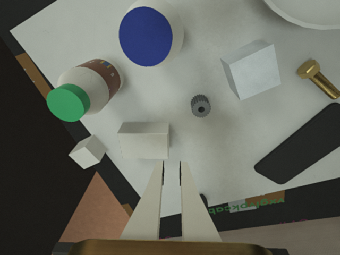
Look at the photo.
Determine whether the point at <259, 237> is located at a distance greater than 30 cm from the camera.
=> yep
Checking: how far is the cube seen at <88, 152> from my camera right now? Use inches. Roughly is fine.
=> 10 in
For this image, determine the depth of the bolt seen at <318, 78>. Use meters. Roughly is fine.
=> 0.20 m
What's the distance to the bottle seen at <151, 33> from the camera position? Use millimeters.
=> 95 mm
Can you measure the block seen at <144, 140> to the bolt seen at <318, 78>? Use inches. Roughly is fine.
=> 9 in
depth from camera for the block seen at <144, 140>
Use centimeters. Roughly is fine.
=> 24 cm
